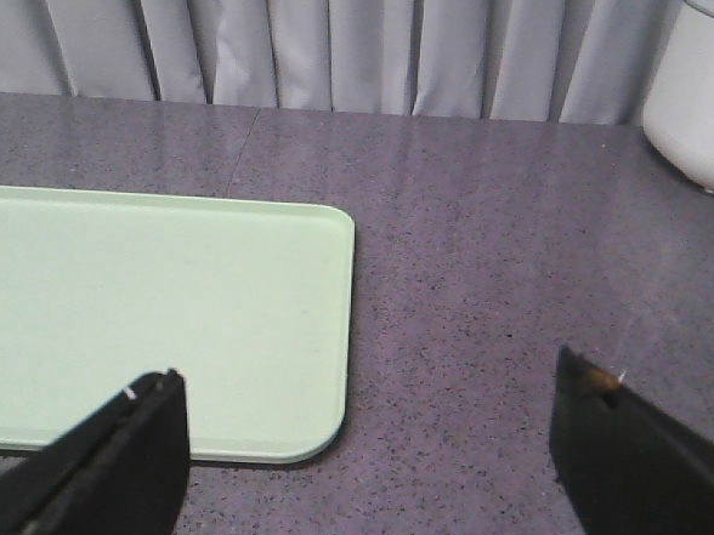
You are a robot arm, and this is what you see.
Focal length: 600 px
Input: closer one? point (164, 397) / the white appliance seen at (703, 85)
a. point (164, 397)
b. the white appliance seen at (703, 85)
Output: a.
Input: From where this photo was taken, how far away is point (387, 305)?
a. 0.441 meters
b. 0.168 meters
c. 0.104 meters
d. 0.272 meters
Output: a.
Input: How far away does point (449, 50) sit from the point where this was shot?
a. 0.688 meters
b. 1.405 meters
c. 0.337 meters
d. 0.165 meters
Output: a.
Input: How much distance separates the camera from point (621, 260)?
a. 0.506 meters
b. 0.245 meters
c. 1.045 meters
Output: a.
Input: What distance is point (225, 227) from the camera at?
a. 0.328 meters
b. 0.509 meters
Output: b.
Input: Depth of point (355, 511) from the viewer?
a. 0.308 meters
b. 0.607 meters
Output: a.
